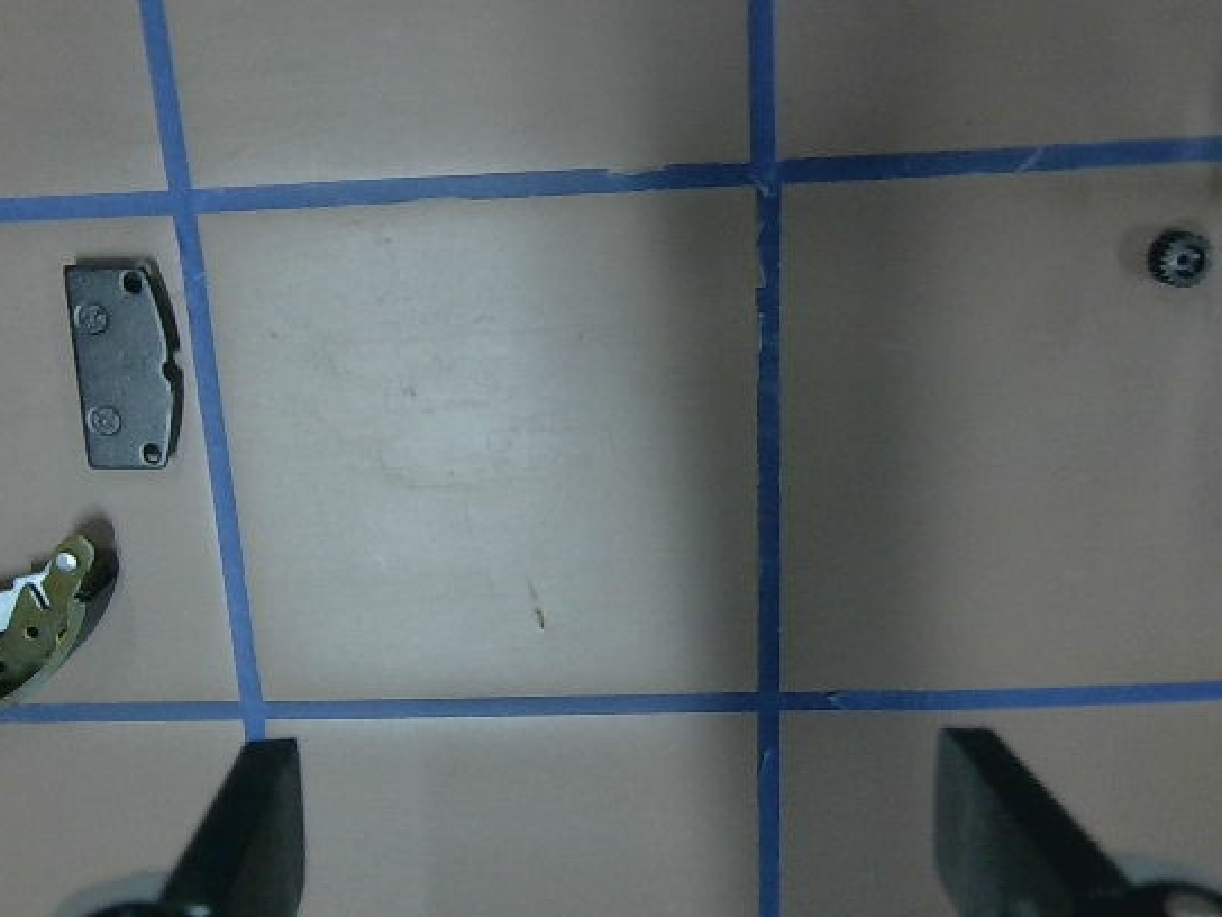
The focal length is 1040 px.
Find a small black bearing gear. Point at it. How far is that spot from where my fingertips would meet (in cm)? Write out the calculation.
Where the fingertips would meet: at (612, 754), depth ≈ 16.0 cm
Small black bearing gear: at (1182, 252), depth ≈ 41.2 cm
Ahead = object depth - fingertip depth = 41.2 - 16.0 = 25.2 cm
Right of the fingertips ≈ 24.5 cm
Down from the fingertips ≈ -10.7 cm
Straight-line distance = √(ahead² + right² + down²) = √(25.2² + 24.5² + (-10.7)²) = 36.7 cm
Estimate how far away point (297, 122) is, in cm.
42.3
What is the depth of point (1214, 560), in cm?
44.9
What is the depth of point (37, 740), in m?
0.51
